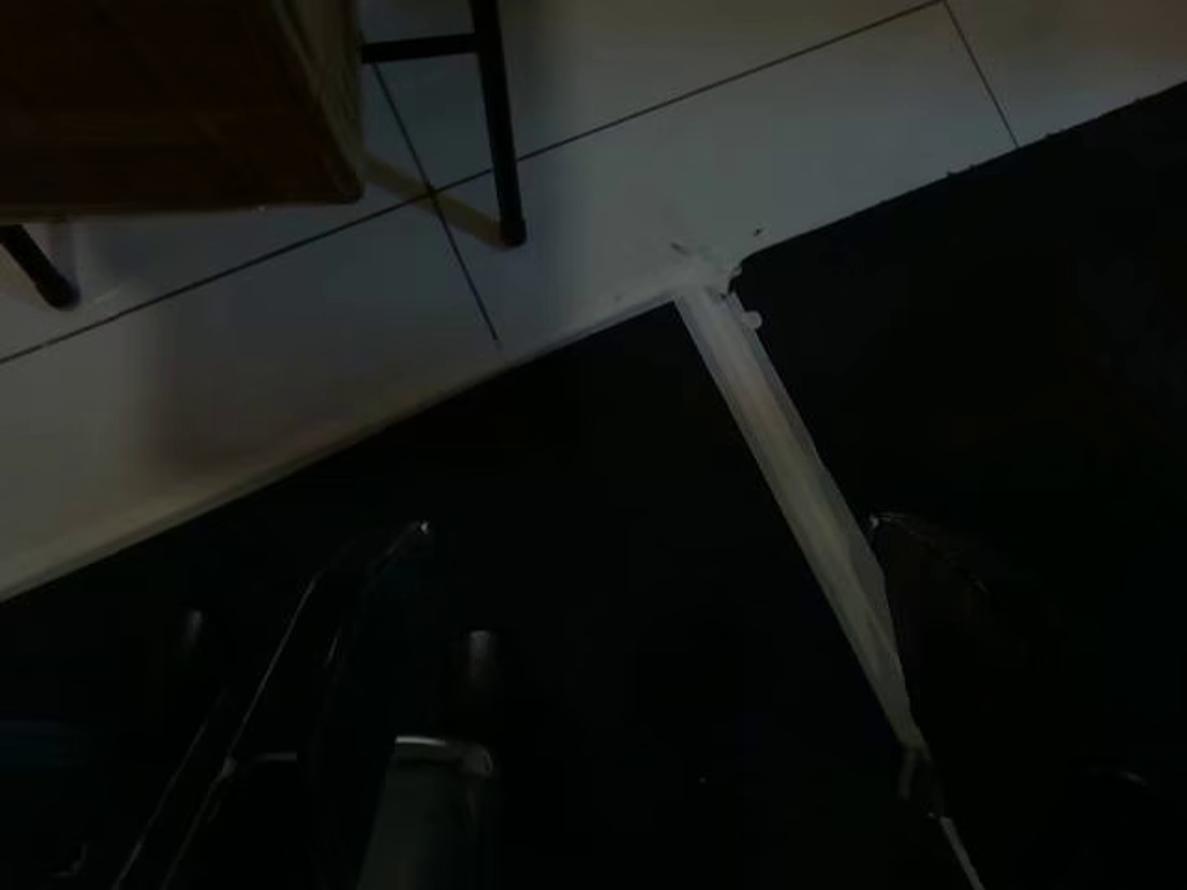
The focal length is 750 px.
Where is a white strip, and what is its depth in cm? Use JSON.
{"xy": [813, 508], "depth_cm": 73.3}
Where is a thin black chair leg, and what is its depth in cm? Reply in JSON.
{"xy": [19, 241], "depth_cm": 64.1}
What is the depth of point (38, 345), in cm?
70.0
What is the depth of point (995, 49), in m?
0.826
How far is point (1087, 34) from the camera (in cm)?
83.5
